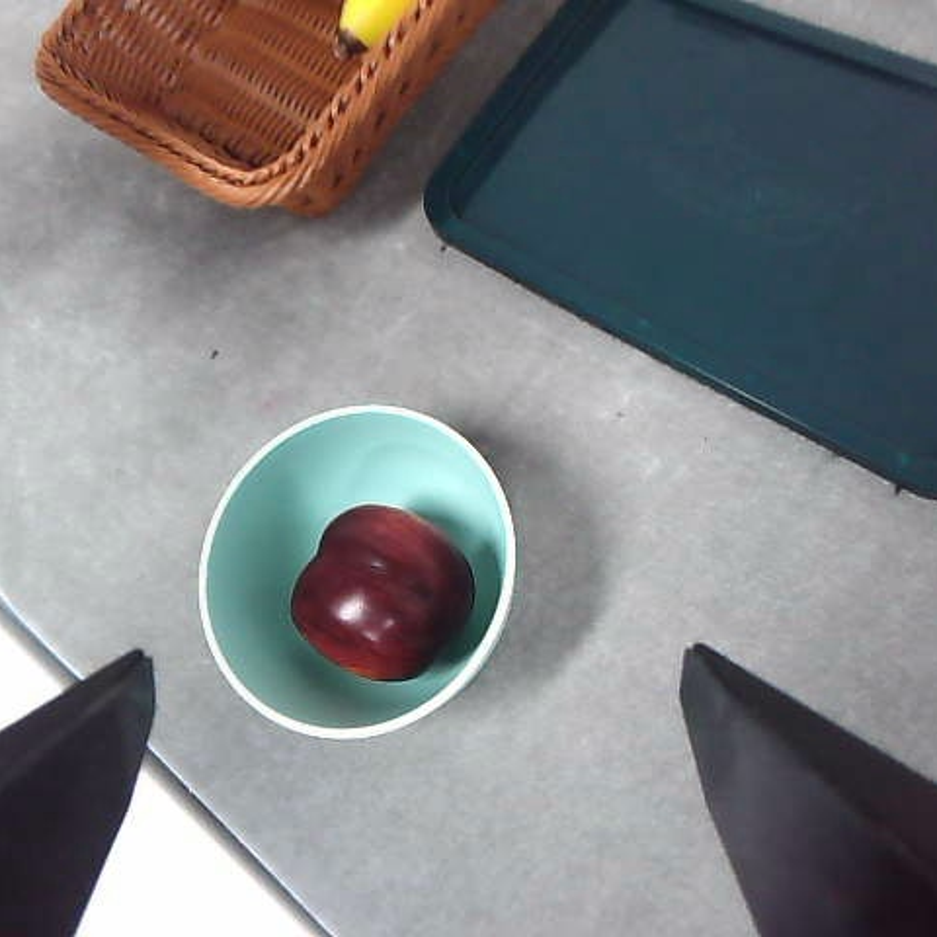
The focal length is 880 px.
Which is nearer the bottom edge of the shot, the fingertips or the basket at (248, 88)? The fingertips are closer to the bottom edge than the basket at (248, 88).
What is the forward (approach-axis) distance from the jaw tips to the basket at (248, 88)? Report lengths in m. 0.404 m or so.
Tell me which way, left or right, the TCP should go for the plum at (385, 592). Going by the photo, left.
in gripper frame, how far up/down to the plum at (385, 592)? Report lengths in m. Shift 0.079 m down.
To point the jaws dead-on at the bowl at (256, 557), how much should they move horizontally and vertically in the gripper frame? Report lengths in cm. It's 6.4 cm left and 8.6 cm down.
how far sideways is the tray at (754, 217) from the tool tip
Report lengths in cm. My estimate is 13.8 cm right.
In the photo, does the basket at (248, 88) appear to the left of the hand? Yes
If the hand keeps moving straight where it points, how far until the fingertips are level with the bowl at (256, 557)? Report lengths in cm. Approx. 20.4 cm.
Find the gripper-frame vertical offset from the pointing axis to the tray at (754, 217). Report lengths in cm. The gripper should go 3.6 cm up.
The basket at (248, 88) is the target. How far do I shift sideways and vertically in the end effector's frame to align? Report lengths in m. It's 0.089 m left and 0.089 m up.
